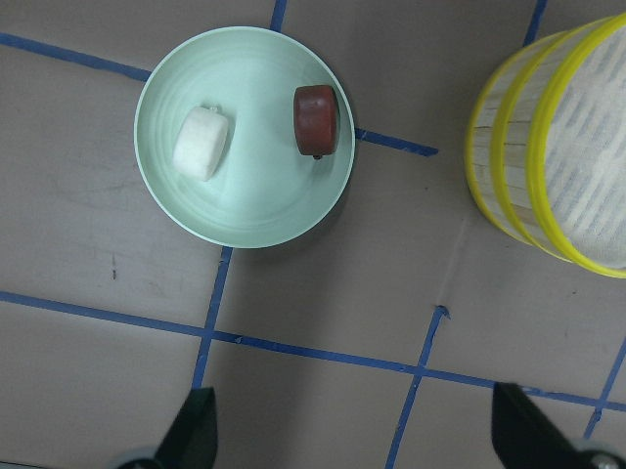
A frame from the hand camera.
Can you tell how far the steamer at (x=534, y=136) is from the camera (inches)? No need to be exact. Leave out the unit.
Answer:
14
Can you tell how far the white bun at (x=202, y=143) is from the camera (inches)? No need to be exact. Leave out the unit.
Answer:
16
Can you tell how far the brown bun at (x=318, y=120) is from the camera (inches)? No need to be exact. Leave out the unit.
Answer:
16
